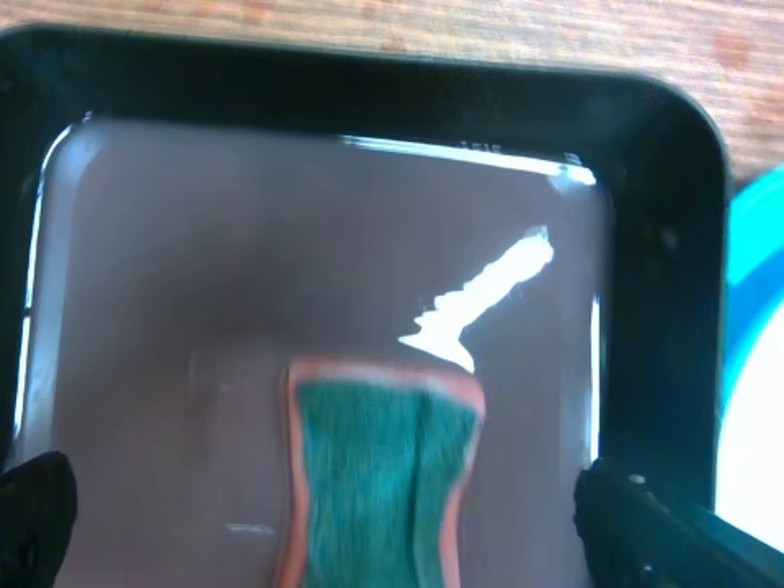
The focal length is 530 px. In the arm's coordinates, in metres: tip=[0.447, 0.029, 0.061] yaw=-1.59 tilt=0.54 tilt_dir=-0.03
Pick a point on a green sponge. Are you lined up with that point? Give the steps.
Green sponge: at (379, 474)
Going straight down, the gripper lands at: (323, 442)
Gap right in the image ≈ 0.014 m
Gap up in the image ≈ -0.008 m
Image right, in the arm's axes = (cos(yaw), sin(yaw)) = (cos(-1.59), sin(-1.59)) = (-0.019, -1.000)
Image up, in the arm's axes = (-sin(yaw), cos(yaw)) = (1.000, -0.019)
Move = gap right · image right + gap up · image up = 0.014 · (-0.019, -1.000) + (-0.008) · (1.000, -0.019) = (-0.008, -0.014) m
New position = tip + move = (0.447, 0.029) + (-0.008, -0.014) = (0.439, 0.015) m
Length of the move = √((-0.008)² + (-0.014)²) = 0.016 m
Lined up (within 0.02 m)? 0.016 < 0.02, so yes
